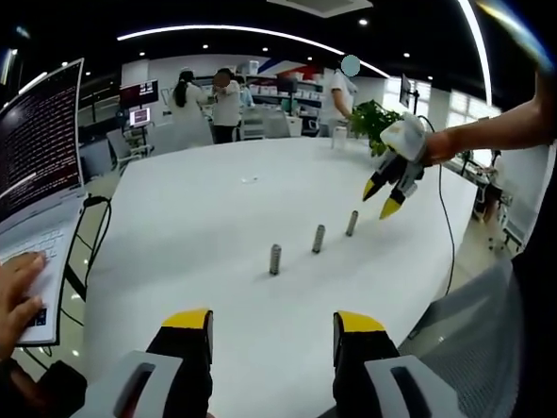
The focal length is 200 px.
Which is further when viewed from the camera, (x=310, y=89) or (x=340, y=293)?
(x=310, y=89)

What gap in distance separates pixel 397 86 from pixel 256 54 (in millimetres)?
4223

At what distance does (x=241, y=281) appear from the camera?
29.4 cm

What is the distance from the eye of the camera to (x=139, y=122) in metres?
2.422

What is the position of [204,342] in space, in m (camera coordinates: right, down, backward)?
(-0.033, 0.059, -0.070)

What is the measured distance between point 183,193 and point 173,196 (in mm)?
30

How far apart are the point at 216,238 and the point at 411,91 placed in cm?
251.7

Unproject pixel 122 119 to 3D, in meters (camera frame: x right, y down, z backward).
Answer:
(-3.321, -2.010, -2.998)

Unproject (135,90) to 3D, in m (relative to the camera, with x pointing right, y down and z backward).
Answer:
(-2.210, -1.913, -2.093)

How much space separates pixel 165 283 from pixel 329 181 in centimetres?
57.9

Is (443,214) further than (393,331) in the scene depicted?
Yes

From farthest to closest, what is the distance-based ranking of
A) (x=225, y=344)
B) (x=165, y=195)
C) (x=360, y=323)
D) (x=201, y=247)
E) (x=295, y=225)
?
1. (x=165, y=195)
2. (x=295, y=225)
3. (x=201, y=247)
4. (x=225, y=344)
5. (x=360, y=323)

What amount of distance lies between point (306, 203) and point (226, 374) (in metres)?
0.434

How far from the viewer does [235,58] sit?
4432mm

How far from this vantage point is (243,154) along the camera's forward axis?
0.921 meters

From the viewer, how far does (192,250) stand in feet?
1.131

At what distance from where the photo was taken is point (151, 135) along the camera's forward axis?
1.013 metres

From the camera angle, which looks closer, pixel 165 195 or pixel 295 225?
pixel 295 225

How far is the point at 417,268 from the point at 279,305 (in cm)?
29.6

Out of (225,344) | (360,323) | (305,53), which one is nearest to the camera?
(360,323)

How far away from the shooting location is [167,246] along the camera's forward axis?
346 mm

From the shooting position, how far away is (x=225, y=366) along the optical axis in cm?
17.5

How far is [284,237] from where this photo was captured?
1.301ft
